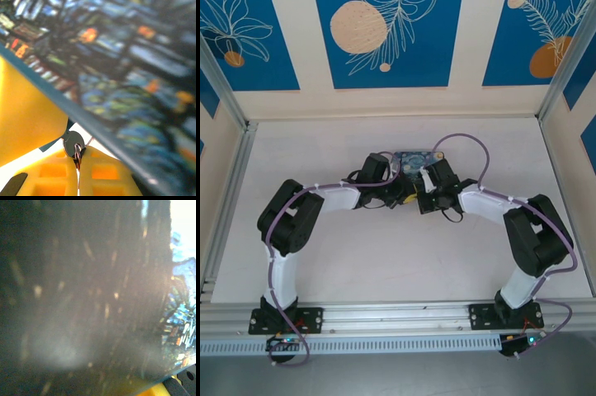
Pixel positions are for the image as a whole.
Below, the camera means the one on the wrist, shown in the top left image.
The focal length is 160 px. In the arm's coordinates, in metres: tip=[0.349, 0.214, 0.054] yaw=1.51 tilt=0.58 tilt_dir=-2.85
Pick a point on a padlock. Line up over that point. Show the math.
Padlock: pixel (74, 139)
Going straight down, the gripper lands at: (90, 141)
Error right in the picture ~ -0.001 m
Error up in the picture ~ 0.010 m
Picture right, in the arm's axes = (cos(yaw), sin(yaw)) = (cos(1.51), sin(1.51)) = (0.061, 0.998)
Picture up, in the arm's axes = (-sin(yaw), cos(yaw)) = (-0.998, 0.061)
Move = error right * picture right + error up * picture up = -0.001 * (0.061, 0.998) + 0.010 * (-0.998, 0.061) = (-0.010, 0.000) m
New position = tip + move = (0.349, 0.214) + (-0.010, 0.000) = (0.339, 0.214) m
Distance to move = sqrt((-0.010)**2 + 0.000**2) = 0.010 m
Lined up already (within 0.02 m)? 0.010 < 0.02, so yes
